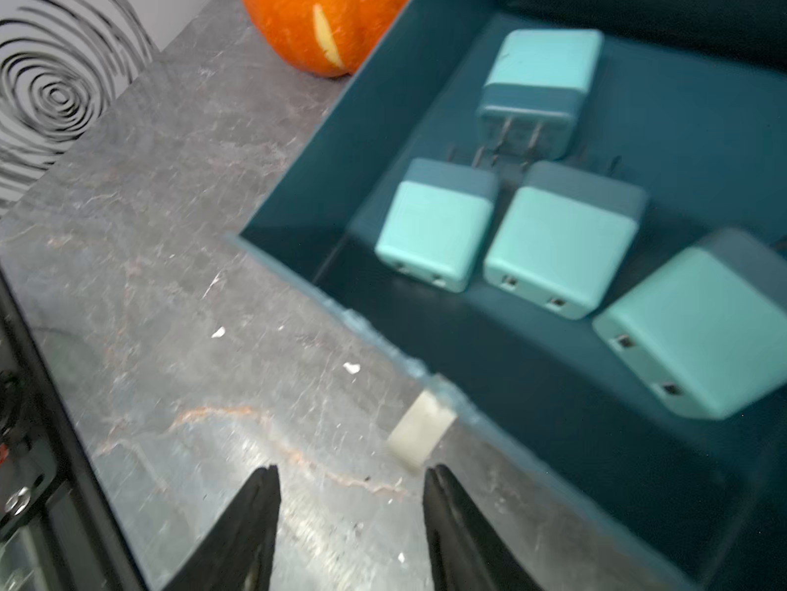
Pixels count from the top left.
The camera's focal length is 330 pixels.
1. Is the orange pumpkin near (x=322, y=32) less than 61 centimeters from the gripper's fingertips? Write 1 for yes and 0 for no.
1
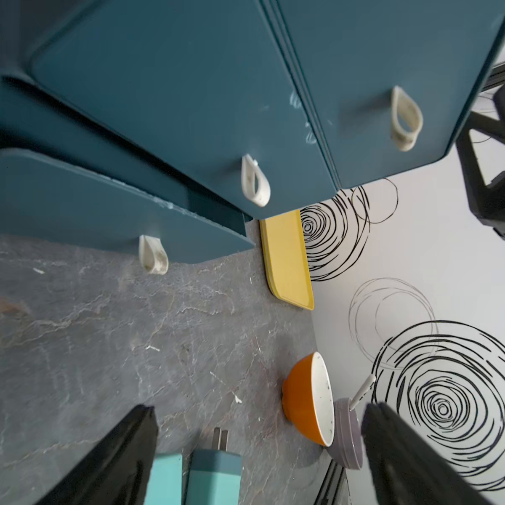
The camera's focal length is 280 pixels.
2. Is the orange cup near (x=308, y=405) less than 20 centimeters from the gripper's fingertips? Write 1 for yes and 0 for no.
0
